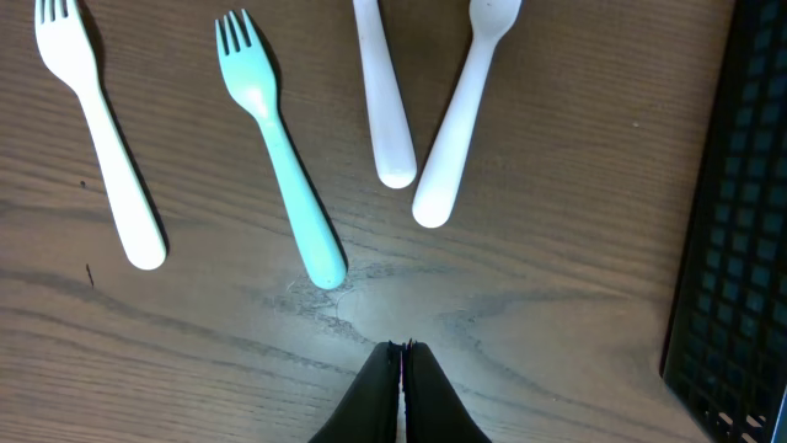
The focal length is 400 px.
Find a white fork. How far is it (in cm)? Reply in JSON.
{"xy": [62, 36], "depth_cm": 20.6}
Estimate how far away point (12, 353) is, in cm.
24.7
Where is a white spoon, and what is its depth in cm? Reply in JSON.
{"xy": [444, 177], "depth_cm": 22.2}
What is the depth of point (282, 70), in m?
0.218
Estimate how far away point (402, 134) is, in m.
0.216
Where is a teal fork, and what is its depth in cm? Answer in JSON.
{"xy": [247, 71], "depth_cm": 20.7}
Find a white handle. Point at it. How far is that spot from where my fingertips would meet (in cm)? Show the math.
Where the fingertips would meet: pixel (392, 363), depth ≈ 9.5 cm
White handle: pixel (391, 142), depth ≈ 21.6 cm
Ahead = object depth - fingertip depth = 21.6 - 9.5 = 12.1 cm
Right of the fingertips ≈ -0.2 cm
Down from the fingertips ≈ -7.7 cm
Distance = √(ahead² + right² + down²) = √(12.1² + (-0.2)² + (-7.7)²) = 14.3 cm
